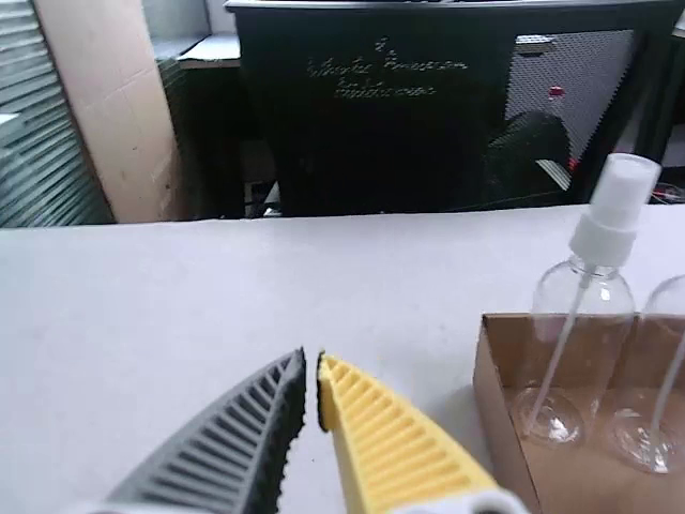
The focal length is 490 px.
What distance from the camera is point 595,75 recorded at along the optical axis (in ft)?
1.64

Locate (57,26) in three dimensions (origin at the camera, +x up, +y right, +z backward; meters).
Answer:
(0.237, -0.288, -0.513)

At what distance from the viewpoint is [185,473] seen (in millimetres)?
84

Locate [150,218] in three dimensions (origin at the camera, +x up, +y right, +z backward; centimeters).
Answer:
(4.7, -25.7, -69.4)

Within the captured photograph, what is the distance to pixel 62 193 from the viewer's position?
1.700 ft

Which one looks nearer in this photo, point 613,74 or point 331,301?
point 331,301

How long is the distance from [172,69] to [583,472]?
2.585ft

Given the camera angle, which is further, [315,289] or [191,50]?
[191,50]

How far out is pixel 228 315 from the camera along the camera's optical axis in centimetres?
30.1

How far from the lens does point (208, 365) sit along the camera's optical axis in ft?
0.89

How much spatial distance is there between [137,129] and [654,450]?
2.169 feet

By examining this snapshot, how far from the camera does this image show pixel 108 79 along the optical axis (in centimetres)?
60.8

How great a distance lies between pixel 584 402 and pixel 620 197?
103mm

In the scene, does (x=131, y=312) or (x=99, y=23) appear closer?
(x=131, y=312)

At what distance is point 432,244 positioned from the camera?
35.4 cm

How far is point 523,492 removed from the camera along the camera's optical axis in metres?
0.18

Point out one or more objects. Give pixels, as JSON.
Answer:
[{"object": "clear bottle", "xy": [583, 311]}]

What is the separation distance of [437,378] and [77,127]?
48.7 centimetres
